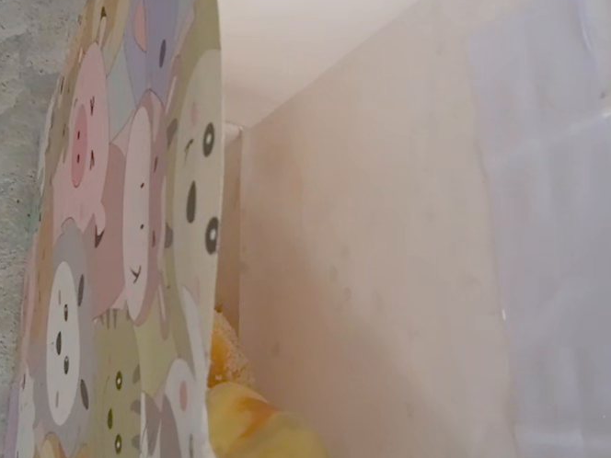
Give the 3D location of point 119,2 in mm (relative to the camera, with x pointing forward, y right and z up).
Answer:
(166, -54, 60)

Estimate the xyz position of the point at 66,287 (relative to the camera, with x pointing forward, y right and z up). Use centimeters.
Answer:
(20.7, -8.4, -1.9)

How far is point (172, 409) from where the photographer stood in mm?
105

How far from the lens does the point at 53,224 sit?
0.247 meters

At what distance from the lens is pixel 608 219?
0.200 meters

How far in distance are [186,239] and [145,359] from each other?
0.095ft

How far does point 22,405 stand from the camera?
0.268 metres

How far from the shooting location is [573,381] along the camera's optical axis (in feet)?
0.667

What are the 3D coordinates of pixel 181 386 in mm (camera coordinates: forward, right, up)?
(102, -21, -24)

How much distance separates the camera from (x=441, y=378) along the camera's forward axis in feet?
0.799

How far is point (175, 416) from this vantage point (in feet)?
0.338

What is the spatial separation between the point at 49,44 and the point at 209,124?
11.82 inches

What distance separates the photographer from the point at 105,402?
150 millimetres

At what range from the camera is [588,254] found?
20.3cm
